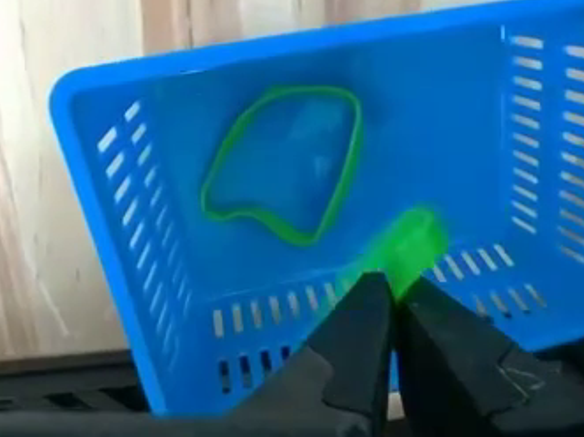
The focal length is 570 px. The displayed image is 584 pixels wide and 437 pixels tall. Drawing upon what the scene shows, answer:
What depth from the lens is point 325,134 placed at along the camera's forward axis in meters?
0.201

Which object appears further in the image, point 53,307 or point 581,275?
point 53,307

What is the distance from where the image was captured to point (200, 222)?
8.19 inches

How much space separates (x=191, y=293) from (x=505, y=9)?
14.1cm

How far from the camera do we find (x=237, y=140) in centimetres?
19.7

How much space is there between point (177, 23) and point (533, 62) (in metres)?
0.118

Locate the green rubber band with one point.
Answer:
(410,240)

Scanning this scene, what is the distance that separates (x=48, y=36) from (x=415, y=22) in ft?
0.365

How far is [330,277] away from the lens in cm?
22.4

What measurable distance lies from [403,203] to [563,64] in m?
0.076

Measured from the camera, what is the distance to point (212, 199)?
20.5 cm

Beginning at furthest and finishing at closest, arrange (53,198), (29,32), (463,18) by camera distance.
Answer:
(53,198) → (29,32) → (463,18)

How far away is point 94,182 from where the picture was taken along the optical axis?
0.453 ft

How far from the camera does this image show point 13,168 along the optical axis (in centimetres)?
19.1

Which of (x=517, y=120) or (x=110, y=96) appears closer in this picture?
(x=110, y=96)

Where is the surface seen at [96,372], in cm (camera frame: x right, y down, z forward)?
(-7.0, 5.5, 21.3)

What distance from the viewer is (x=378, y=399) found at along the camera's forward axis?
6.3 cm

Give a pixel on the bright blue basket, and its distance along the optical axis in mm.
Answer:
[124,226], 154 mm

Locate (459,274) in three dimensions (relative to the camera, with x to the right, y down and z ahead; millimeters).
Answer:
(65, 22, 219)
